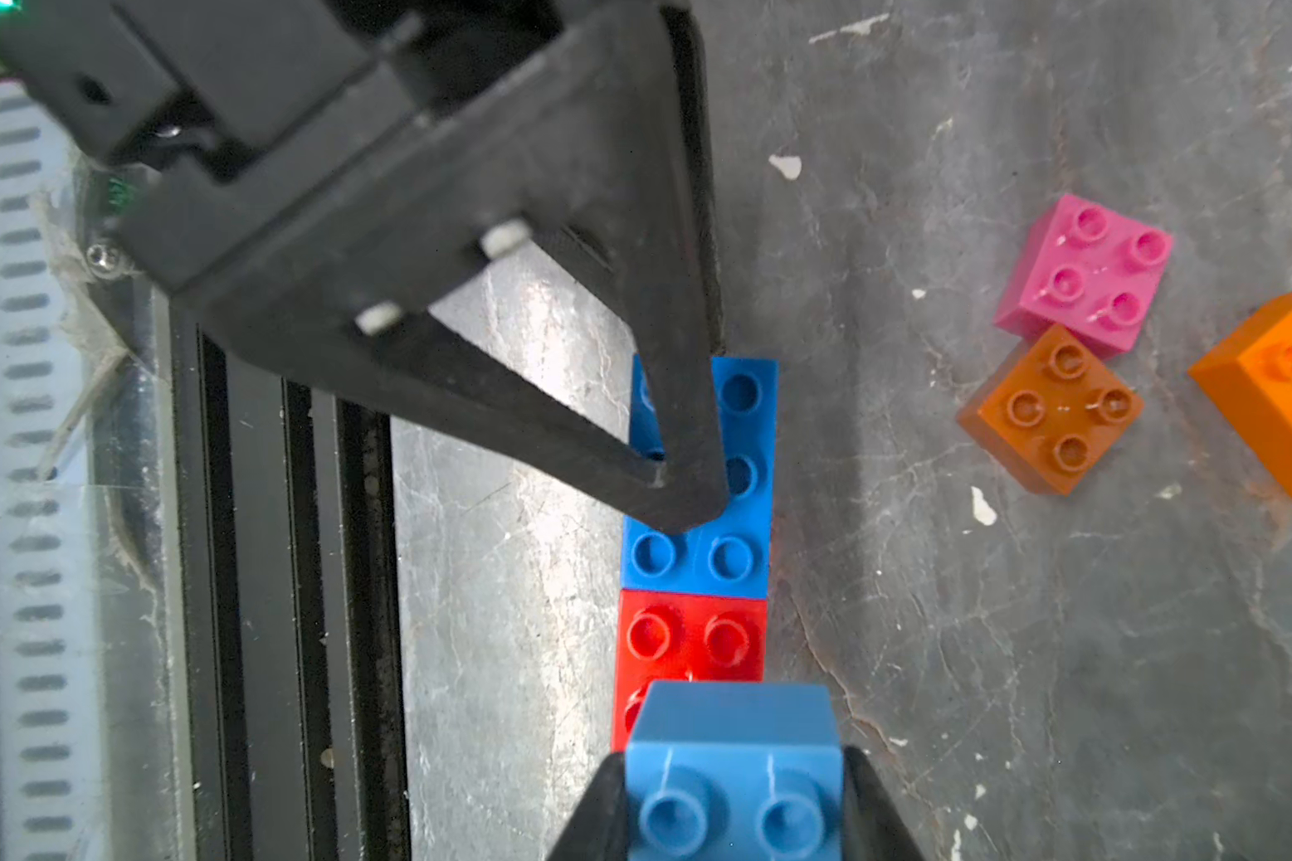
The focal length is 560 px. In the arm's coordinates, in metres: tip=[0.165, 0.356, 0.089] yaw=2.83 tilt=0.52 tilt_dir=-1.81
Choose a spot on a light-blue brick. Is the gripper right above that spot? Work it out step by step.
Light-blue brick: pixel (735, 793)
Going straight down, the gripper lands at: (734, 779)
Gap right in the image: about 0.001 m
Gap up in the image: about 0.007 m, ignoring height (the point only appears below the landing spot because of the viewpoint)
Image right, in the arm's axes = (cos(yaw), sin(yaw)) = (cos(2.83), sin(2.83)) = (-0.952, 0.307)
Image up, in the arm's axes = (-sin(yaw), cos(yaw)) = (-0.307, -0.952)
Move = gap right * image right + gap up * image up = 0.001 * (-0.952, 0.307) + 0.007 * (-0.307, -0.952) = (-0.003, -0.006) m
New position = tip + move = (0.165, 0.356) + (-0.003, -0.006) = (0.162, 0.350) m
Length of the move = sqrt((-0.003)^2 + (-0.006)^2) = 0.007 m
Lined up (within 0.02 m)? 0.007 < 0.02, so yes
